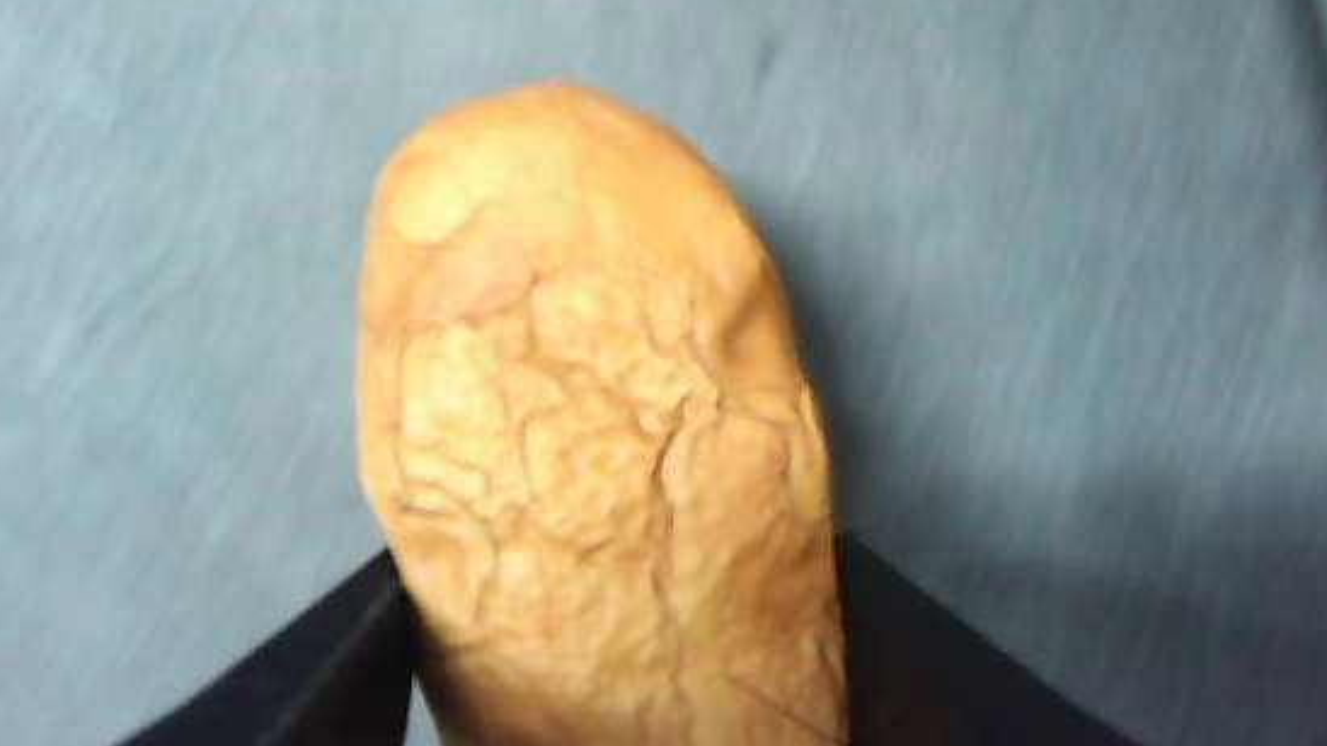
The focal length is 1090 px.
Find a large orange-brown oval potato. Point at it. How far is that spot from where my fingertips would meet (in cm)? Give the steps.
Where the fingertips would meet: pixel (628, 578), depth ≈ 12.3 cm
Large orange-brown oval potato: pixel (604, 463), depth ≈ 9.7 cm
Forward = object depth − fingertip depth = 9.7 − 12.3 = -2.6 cm
Right of the fingertips ≈ -0.2 cm
Down from the fingertips ≈ -1.6 cm
Distance = √(forward² + right² + down²) = √((-2.6)² + (-0.2)² + (-1.6)²) = 3.1 cm
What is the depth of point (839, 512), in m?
0.151
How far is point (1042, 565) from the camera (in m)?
0.149
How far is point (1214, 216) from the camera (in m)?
0.153
